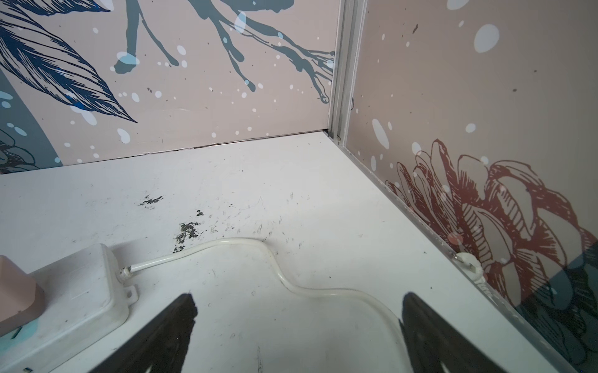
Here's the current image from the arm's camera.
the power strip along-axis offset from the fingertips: 52 mm.
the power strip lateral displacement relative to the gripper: Left: 169 mm.
